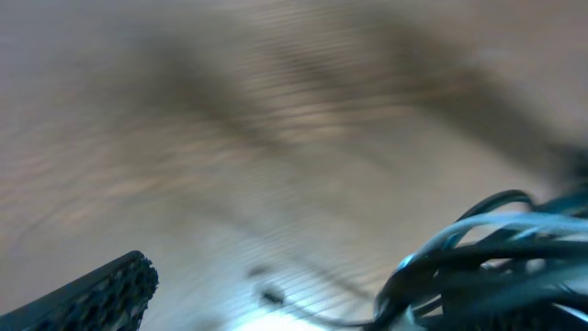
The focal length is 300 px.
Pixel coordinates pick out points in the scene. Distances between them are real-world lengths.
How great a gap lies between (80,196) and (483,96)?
52.0cm

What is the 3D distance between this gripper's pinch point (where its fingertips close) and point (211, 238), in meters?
0.221

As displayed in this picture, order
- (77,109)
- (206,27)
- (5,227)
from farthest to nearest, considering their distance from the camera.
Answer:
(206,27) → (77,109) → (5,227)

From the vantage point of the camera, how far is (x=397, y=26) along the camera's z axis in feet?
1.367

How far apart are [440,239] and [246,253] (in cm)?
23.7

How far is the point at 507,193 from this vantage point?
0.413 m

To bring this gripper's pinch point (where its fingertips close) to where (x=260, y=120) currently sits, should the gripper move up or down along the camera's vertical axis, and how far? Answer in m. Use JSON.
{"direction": "up", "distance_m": 0.084}

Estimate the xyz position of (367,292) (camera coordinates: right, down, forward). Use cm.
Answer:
(8.0, 14.0, 33.0)

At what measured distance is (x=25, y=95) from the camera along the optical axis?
0.906ft

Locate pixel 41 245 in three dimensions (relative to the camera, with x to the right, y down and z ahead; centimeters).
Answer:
(-22.1, 6.9, 25.7)

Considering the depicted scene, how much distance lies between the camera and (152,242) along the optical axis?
0.924 ft

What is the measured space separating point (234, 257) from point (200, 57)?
8.63 inches

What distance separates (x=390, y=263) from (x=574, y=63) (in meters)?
0.500

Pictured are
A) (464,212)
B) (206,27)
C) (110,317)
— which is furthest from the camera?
(464,212)

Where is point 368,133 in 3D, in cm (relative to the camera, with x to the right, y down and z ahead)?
(9.0, -4.0, 37.0)

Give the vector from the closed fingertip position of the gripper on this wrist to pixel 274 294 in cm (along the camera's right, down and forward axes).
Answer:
(-2.1, 9.7, 20.7)

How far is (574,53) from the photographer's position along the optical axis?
517 millimetres

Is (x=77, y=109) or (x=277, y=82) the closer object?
(x=77, y=109)

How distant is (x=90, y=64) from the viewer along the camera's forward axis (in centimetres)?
29.7

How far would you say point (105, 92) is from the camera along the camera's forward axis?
29.5 cm

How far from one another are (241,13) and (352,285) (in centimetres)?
33.9

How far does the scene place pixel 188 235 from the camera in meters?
0.291

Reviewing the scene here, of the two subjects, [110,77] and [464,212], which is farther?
[464,212]

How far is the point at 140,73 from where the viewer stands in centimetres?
30.8

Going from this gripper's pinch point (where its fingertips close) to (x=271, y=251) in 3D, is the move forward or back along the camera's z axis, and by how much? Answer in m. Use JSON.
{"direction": "forward", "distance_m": 0.215}

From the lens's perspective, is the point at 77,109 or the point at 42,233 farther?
the point at 77,109

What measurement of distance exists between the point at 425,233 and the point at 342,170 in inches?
5.19
